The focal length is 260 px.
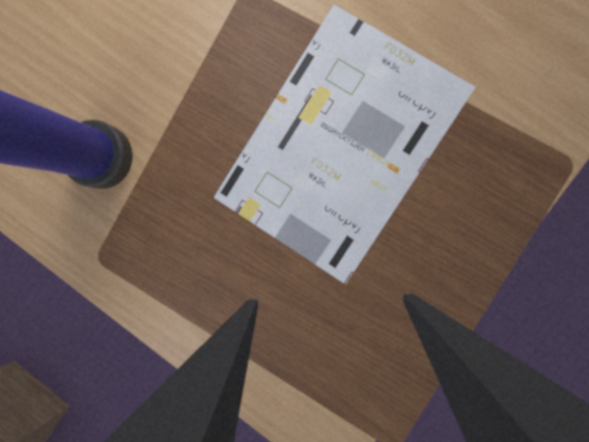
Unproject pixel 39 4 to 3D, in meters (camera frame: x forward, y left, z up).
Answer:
(0.402, 0.360, 0.306)

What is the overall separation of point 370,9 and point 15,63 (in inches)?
19.85

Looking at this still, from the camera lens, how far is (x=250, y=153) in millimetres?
358

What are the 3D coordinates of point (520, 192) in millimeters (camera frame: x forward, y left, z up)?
(314, -280, 35)

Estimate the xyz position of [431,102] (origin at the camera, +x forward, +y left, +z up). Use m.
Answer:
(0.330, -0.175, 0.150)

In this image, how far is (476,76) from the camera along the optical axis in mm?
324

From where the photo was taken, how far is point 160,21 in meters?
0.379

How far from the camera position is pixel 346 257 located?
0.338m

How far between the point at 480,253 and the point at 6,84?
2.275ft

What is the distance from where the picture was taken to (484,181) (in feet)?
1.048

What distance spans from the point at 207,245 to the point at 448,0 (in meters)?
0.441

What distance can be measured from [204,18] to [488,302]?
1.725ft

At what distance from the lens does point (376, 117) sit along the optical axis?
1.108 feet

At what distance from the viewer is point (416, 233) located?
328 millimetres

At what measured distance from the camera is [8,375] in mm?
1300

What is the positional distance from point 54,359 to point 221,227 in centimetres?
161.6

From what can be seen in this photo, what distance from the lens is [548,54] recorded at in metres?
0.314

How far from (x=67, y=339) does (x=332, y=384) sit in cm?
158.1
